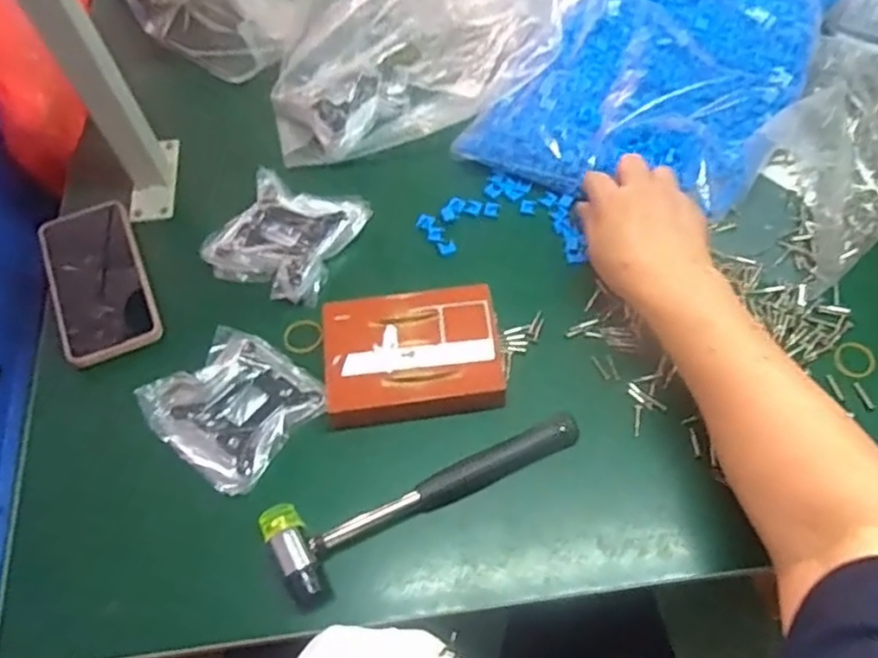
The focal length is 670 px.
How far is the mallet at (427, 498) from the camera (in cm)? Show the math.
Edge pixels: (275, 565), (572, 416)
Real span ≈ 24.8 cm
Apparent span = √((572 - 275)² + (565 - 416)²) = 332 px
Depth = focal length · real span / apparent span = 670 · 24.8 / 332 = 50.0 cm
